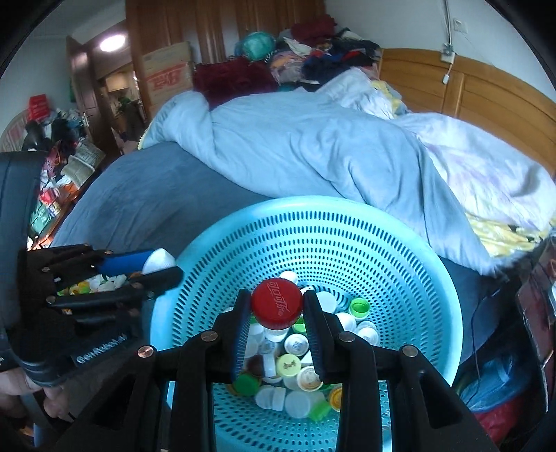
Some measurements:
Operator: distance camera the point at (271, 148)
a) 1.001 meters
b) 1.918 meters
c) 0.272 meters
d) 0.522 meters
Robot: d) 0.522 meters
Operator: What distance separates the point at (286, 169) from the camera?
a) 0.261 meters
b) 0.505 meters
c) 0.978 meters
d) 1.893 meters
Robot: b) 0.505 meters
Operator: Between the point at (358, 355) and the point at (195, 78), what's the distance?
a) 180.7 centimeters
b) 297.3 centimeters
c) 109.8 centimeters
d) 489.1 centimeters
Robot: a) 180.7 centimeters
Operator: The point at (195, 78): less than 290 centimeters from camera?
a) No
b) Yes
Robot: b) Yes
